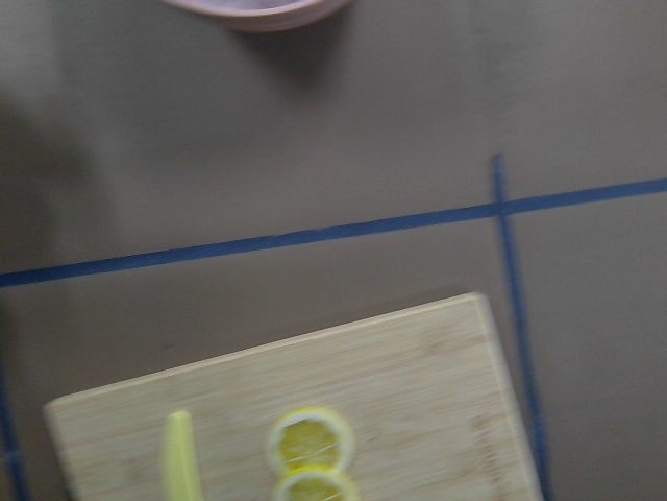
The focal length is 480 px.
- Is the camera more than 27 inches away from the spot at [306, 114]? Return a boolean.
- False
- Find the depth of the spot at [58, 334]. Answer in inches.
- 14.4 inches.
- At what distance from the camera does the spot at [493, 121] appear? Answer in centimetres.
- 35.6 centimetres.
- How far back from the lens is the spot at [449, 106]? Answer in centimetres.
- 35.6 centimetres.
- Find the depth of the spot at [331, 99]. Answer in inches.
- 14.1 inches.
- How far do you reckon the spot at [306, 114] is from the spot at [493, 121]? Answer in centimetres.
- 13.7 centimetres.
